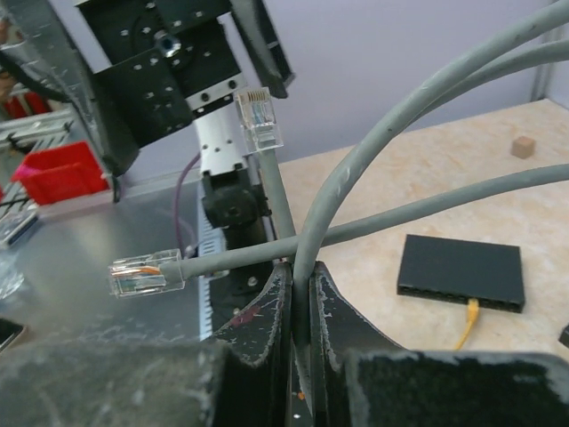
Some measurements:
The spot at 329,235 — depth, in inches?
That's 5.5in.

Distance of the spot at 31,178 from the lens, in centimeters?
Its depth is about 82.9cm.

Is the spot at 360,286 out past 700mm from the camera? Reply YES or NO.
NO

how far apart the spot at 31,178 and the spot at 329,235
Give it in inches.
34.6in

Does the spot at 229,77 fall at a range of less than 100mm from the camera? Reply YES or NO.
NO

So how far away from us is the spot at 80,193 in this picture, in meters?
It's about 0.871m away.

